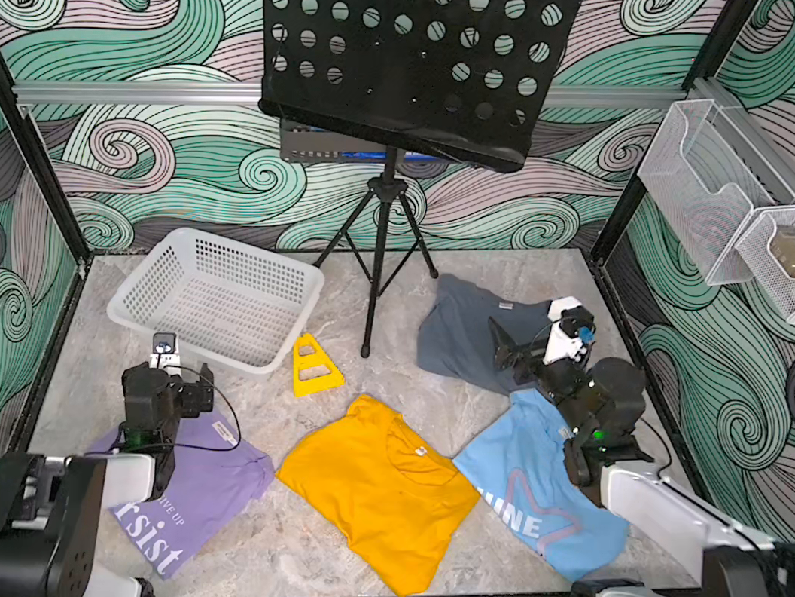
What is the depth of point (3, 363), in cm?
97.6
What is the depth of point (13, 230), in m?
1.005
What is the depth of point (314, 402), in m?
0.995
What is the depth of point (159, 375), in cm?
74.7
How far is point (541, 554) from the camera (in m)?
0.817
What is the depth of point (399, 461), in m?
0.918
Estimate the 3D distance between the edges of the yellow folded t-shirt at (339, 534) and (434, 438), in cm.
23.0
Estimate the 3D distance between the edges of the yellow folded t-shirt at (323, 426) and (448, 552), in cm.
27.5
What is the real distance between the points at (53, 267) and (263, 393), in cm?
54.2
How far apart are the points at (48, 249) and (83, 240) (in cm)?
10.1
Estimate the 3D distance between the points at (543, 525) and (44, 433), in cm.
84.0
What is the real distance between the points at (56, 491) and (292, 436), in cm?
48.9
